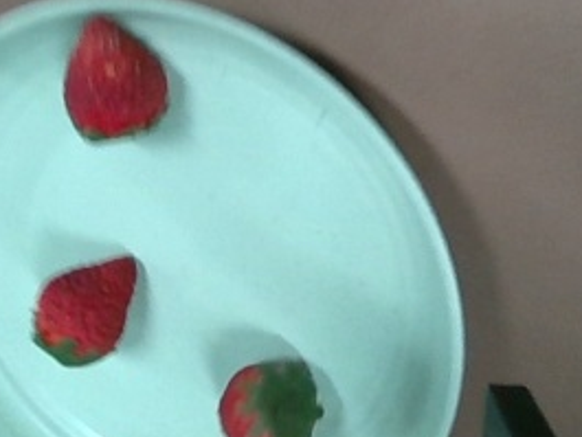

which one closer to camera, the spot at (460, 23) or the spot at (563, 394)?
spot at (460, 23)
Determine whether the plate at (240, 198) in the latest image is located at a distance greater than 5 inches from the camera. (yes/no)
Yes.
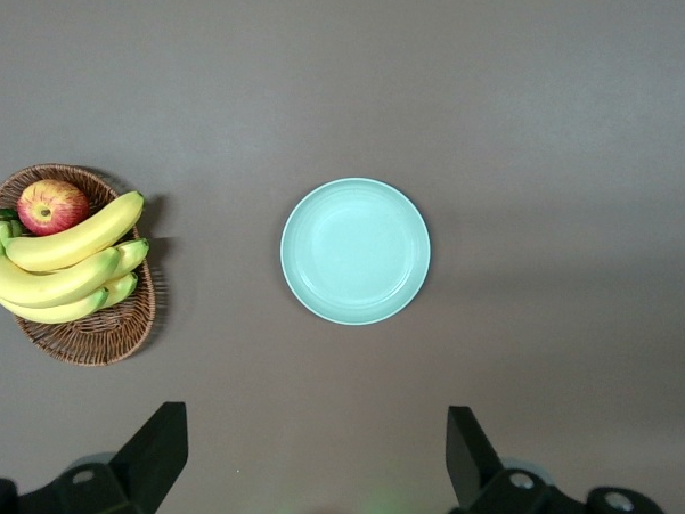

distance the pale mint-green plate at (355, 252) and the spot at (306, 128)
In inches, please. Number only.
7.0
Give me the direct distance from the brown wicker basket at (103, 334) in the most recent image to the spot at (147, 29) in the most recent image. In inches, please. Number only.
16.4
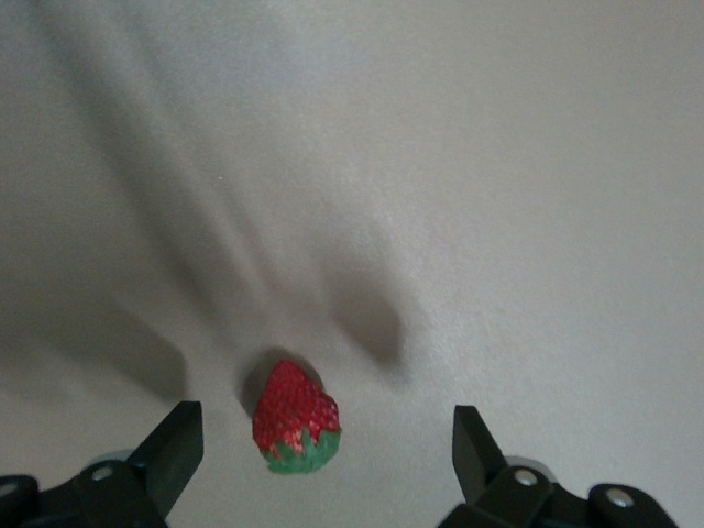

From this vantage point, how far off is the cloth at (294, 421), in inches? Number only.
5.7
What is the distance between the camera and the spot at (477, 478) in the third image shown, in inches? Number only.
4.8
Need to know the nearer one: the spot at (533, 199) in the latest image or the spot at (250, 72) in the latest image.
spot at (250, 72) in the latest image
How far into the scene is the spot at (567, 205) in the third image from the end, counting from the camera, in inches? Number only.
9.7
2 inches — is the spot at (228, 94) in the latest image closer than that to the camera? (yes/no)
No.
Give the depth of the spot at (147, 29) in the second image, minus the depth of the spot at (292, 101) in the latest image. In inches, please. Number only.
16.5
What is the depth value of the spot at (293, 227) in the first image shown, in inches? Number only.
10.7
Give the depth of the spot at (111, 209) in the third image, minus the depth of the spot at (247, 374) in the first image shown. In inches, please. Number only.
-5.5
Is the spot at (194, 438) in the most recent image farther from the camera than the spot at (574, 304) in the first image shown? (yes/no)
No.
